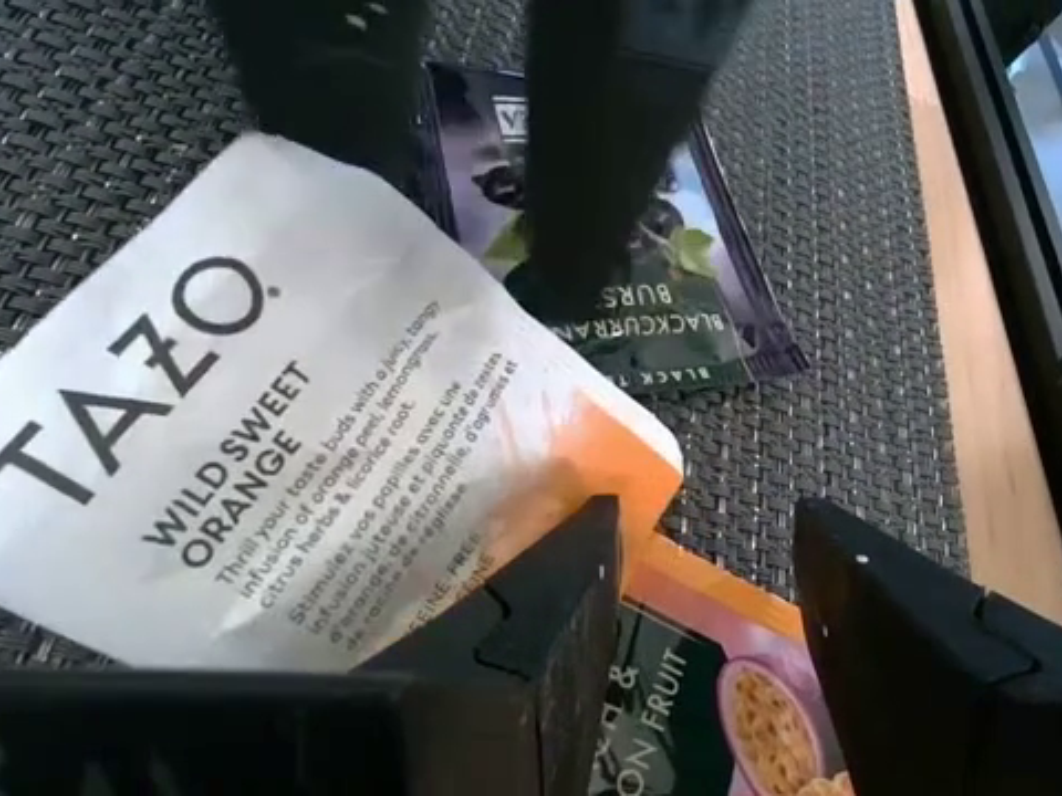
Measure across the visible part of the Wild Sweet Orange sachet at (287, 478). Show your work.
True span ≈ 6.3 cm
Opposite edges: (104, 653), (495, 281)
Apparent span = √((495 - 104)² + (653 - 281)²) = 540 px
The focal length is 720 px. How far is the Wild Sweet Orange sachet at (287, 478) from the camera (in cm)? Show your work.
Distance from the camera = focal length · true span / apparent span = 720 · 6.3 / 540 = 8.4 cm
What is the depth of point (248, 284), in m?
0.09
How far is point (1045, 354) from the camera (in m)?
0.16
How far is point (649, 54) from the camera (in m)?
0.07
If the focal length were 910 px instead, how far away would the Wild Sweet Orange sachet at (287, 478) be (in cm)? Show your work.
Distance from the camera = focal length · true span / apparent span = 910 · 6.3 / 540 = 10.6 cm
